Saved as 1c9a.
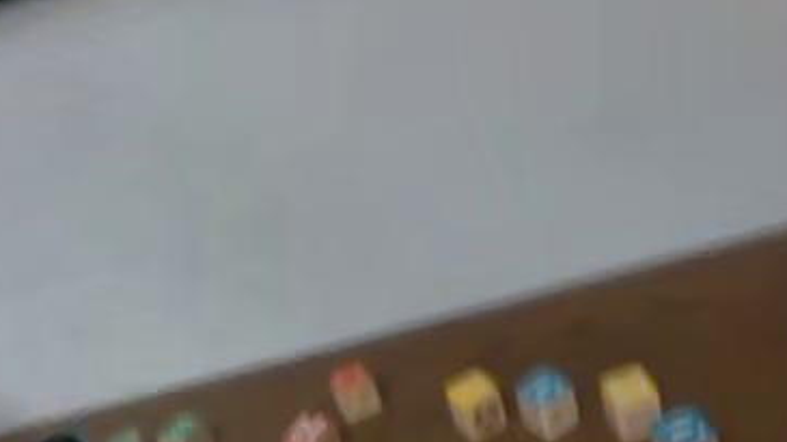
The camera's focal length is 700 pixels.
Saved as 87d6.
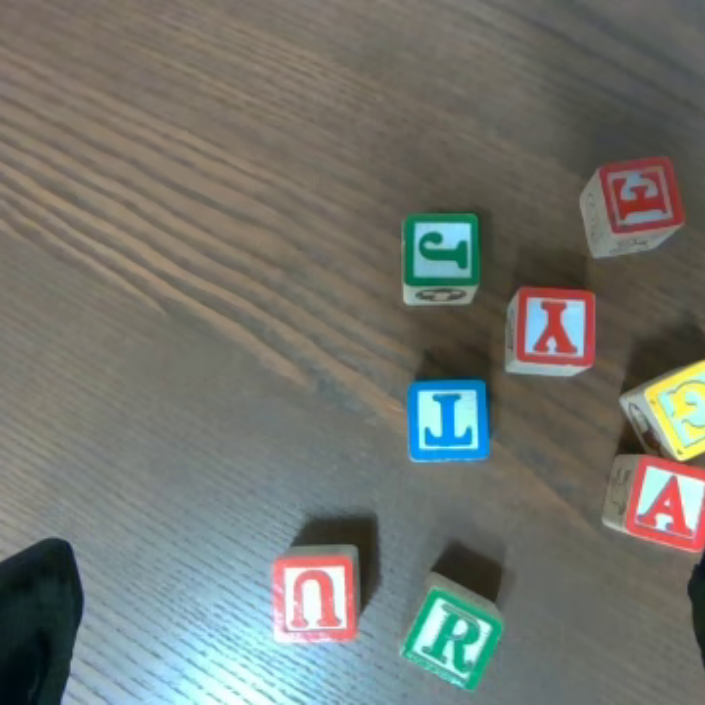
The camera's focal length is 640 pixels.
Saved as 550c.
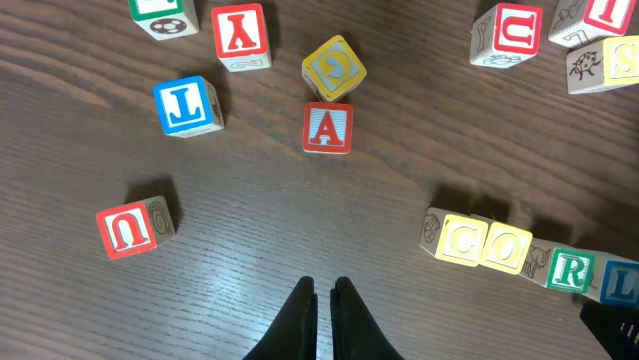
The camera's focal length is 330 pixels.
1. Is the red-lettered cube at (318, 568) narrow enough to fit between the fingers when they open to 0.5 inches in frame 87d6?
no
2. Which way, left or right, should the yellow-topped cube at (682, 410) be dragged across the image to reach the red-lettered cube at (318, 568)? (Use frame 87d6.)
left
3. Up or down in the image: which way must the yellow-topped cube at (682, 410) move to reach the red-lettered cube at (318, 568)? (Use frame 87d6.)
down
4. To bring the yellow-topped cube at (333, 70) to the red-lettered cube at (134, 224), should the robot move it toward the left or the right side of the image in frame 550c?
left
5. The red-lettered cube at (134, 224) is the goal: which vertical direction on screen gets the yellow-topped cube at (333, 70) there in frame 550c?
down
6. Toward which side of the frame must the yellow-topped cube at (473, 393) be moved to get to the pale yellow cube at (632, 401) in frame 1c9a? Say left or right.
right
